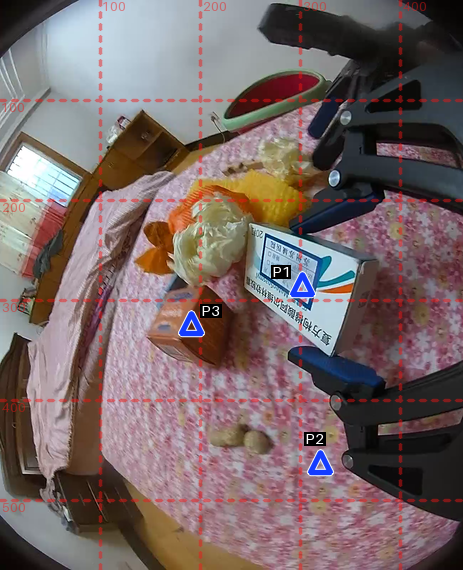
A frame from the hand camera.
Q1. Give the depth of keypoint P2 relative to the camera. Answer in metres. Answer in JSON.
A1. {"answer_m": 0.100}

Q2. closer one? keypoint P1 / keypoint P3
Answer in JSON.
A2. {"answer": "keypoint P1"}

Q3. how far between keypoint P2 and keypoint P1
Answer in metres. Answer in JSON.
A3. {"answer_m": 0.116}

